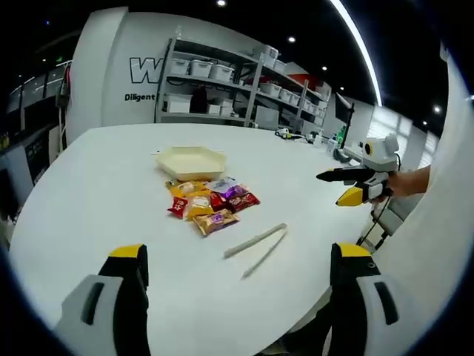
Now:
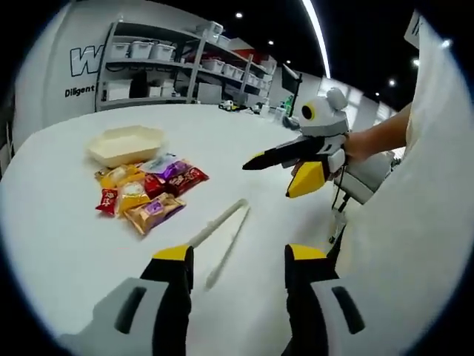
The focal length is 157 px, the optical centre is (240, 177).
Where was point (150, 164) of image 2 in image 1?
[214, 184]
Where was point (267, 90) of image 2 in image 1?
[322, 117]
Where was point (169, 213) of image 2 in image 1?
[227, 224]
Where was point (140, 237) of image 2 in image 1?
[202, 237]
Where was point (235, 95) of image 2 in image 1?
[292, 120]
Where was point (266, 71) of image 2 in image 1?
[322, 98]
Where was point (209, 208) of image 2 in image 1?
[257, 226]
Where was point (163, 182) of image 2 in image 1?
[224, 200]
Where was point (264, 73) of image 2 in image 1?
[319, 100]
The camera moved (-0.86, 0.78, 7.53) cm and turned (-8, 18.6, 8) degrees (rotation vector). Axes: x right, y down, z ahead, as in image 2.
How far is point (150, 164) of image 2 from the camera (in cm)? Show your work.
Same point in image 1: (214, 184)
Lens distortion: too large to triangulate
Depth by eye: about 26.5 cm
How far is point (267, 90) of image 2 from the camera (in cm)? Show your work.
Same point in image 1: (322, 117)
Lens distortion: too large to triangulate
Depth by eye: about 440.1 cm
